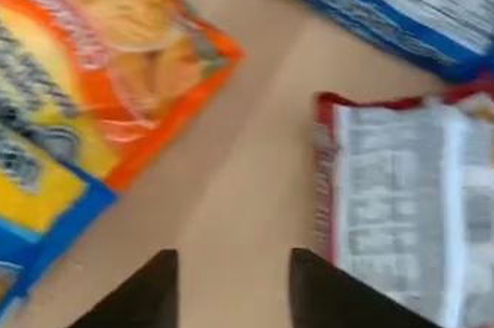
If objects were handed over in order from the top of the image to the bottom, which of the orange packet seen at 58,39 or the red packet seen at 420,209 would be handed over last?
The red packet.

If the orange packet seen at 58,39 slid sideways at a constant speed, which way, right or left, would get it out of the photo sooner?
Left.

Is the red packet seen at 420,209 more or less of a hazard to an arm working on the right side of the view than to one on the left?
More.

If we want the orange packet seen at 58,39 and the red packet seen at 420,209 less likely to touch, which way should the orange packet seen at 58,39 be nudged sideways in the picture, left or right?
Left.

